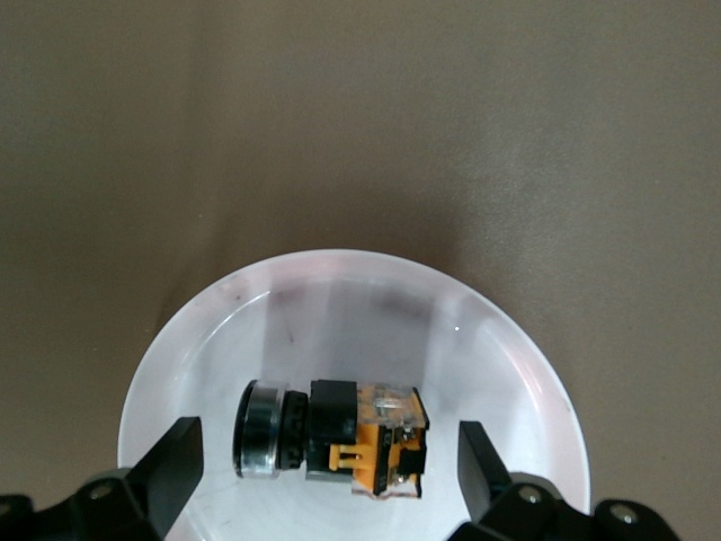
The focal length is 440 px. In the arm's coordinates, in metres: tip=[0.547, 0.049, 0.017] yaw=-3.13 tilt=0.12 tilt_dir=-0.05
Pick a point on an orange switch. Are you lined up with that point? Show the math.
Orange switch: pixel (334, 440)
Where the gripper would land: (334, 431)
Offset right in the picture ≈ 0.003 m
Offset up in the picture ≈ 0.005 m (measured in the arm's xy plane; from this camera angle, the point appears below the landing spot)
Picture right, in the arm's axes = (cos(yaw), sin(yaw)) = (cos(-3.13), sin(-3.13)) = (-1.000, -0.012)
Picture up, in the arm's axes = (-sin(yaw), cos(yaw)) = (0.012, -1.000)
Move = offset right × picture right + offset up × picture up = 0.003 × (-1.000, -0.012) + 0.005 × (0.012, -1.000) = (-0.003, -0.005) m
New position = tip + move = (0.547, 0.049) + (-0.003, -0.005) = (0.544, 0.044) m
Distance to move = √((-0.003)² + (-0.005)²) = 0.006 m
Lined up (within 0.02 m)? 0.006 < 0.02, so yes
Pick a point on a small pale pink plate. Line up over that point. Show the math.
Small pale pink plate: pixel (203, 338)
Where the gripper would land: (334, 431)
Offset right in the picture ≈ -0.057 m
Offset up in the picture ≈ 0.031 m
Picture right, in the arm's axes = (cos(yaw), sin(yaw)) = (cos(-3.13), sin(-3.13)) = (-1.000, -0.012)
Picture up, in the arm's axes = (-sin(yaw), cos(yaw)) = (0.012, -1.000)
Move = offset right × picture right + offset up × picture up = -0.057 × (-1.000, -0.012) + 0.031 × (0.012, -1.000) = (0.057, -0.030) m
New position = tip + move = (0.547, 0.049) + (0.057, -0.030) = (0.604, 0.019) m
Distance to move = √(0.057² + (-0.030)²) = 0.064 m
Lined up already (within 0.02 m)? 0.064 ≥ 0.02, so no
